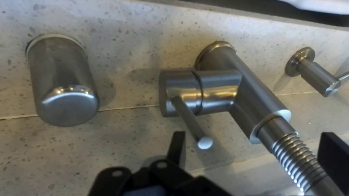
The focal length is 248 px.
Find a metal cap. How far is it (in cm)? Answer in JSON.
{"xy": [66, 84], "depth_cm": 17.1}
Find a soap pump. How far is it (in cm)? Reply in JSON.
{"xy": [312, 71], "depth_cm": 36.2}
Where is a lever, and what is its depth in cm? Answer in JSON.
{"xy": [190, 123], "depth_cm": 17.4}
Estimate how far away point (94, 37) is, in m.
0.217
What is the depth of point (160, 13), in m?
0.229
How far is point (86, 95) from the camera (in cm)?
17.8
